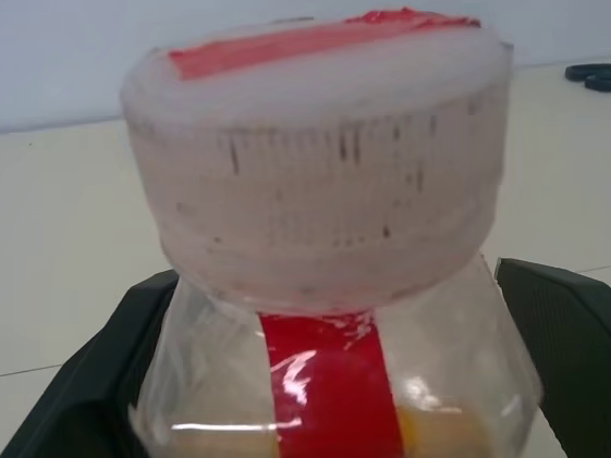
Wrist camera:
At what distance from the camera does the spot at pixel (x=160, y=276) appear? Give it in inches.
3.2in
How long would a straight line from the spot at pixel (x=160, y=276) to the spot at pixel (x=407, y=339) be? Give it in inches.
1.8in
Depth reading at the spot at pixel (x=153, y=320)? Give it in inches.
2.8in
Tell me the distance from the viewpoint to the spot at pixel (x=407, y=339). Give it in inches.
2.9in
